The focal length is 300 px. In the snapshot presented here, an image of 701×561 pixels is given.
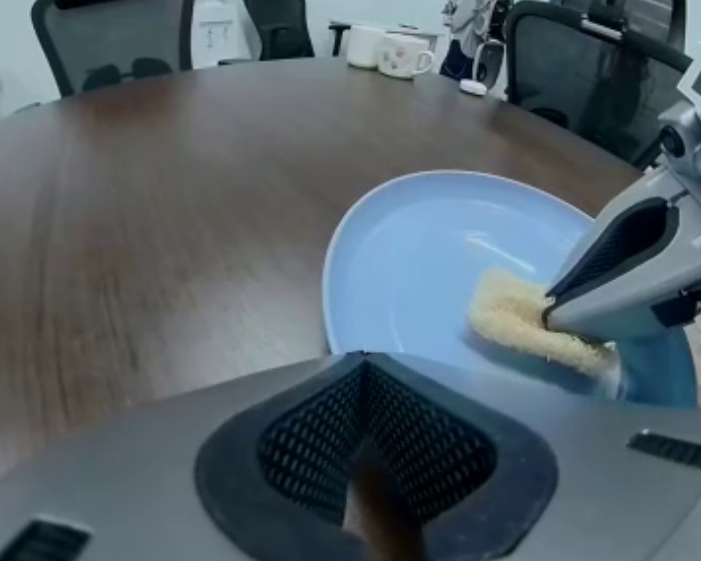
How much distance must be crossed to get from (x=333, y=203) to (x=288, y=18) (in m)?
2.655

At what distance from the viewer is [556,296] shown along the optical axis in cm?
15.4

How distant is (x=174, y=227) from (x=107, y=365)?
11.1 cm

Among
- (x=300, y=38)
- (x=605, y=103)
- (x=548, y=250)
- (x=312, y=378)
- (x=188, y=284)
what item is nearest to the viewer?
(x=312, y=378)

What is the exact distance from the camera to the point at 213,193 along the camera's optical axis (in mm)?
239

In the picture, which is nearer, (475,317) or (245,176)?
(475,317)

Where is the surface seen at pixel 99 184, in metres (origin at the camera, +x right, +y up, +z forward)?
(-0.242, 0.080, 0.229)

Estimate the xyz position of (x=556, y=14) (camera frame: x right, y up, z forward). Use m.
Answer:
(0.495, 0.604, 0.432)

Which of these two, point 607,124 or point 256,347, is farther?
point 607,124

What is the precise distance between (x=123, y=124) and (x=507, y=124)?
2.037ft

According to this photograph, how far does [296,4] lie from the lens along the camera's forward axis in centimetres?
183.9

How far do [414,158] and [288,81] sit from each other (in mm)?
329

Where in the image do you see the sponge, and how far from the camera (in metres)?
[526, 315], 0.156 metres

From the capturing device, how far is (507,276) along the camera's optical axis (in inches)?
6.96

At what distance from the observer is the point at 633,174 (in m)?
0.407

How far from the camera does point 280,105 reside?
38.2 cm

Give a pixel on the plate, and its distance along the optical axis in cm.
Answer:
[426, 247], 21.6 cm

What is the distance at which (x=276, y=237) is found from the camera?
0.706 ft

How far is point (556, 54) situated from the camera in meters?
0.512
